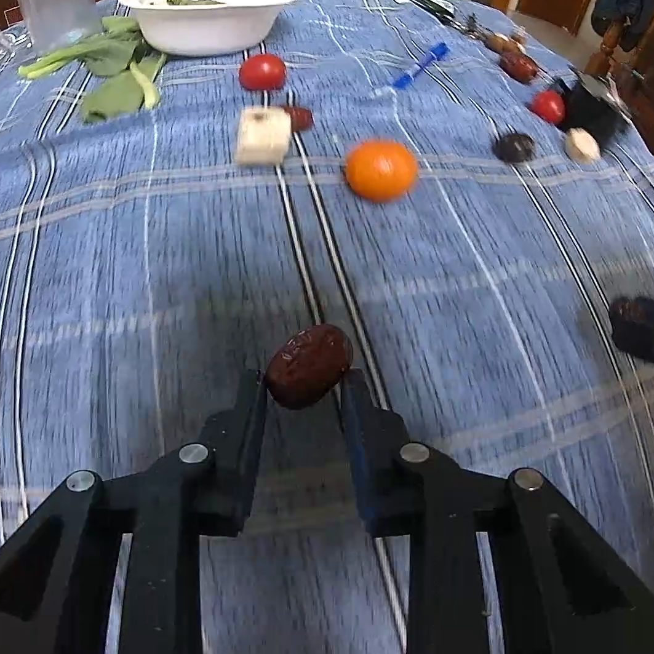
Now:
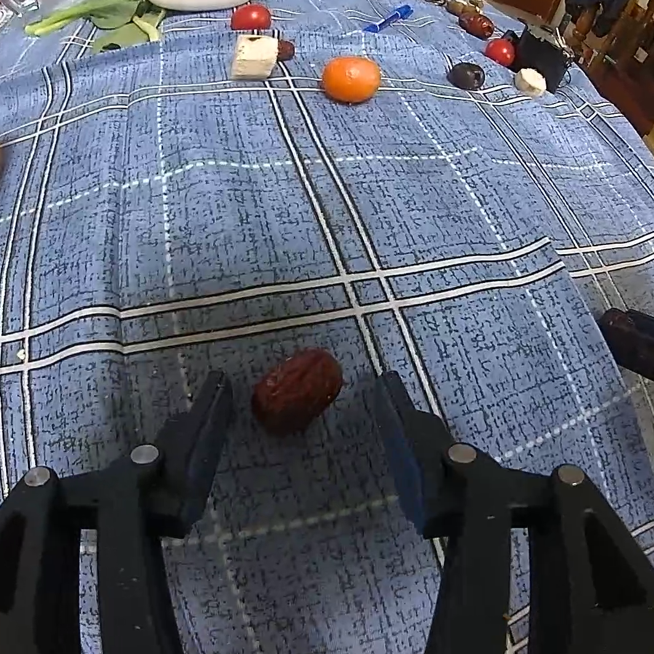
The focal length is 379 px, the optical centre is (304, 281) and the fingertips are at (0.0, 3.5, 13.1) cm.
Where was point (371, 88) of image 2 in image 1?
[405, 185]
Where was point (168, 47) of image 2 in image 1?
[162, 116]
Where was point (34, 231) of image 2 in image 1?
[17, 374]
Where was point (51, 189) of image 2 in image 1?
[32, 319]
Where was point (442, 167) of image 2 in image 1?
[484, 299]
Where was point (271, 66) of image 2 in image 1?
[283, 147]
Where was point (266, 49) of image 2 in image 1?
[275, 132]
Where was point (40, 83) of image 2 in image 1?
[22, 159]
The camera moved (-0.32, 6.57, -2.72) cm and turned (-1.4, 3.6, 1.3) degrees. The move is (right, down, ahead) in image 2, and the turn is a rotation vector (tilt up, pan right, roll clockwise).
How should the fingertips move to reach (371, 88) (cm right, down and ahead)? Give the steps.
Same point in image 1: (405, 185)
Lens distortion: too large to triangulate
Estimated depth ≈ 20.8 cm
Right of the camera ≈ 4.1 cm
Down from the camera ≈ -11.8 cm
From the fingertips = (right, down, depth) − fingertips = (4.1, -11.8, 20.8) − (0.0, 3.5, 13.1) = (4.1, -15.3, 7.7) cm
Between the fingers? no
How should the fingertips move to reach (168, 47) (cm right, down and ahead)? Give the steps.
Same point in image 1: (162, 116)
Lens distortion: too large to triangulate
Estimated depth ≈ 22.3 cm
Right of the camera ≈ -9.8 cm
Down from the camera ≈ -16.9 cm
From the fingertips = (right, down, depth) − fingertips = (-9.8, -16.9, 22.3) − (0.0, 3.5, 13.1) = (-9.8, -20.4, 9.2) cm
Between the fingers? no
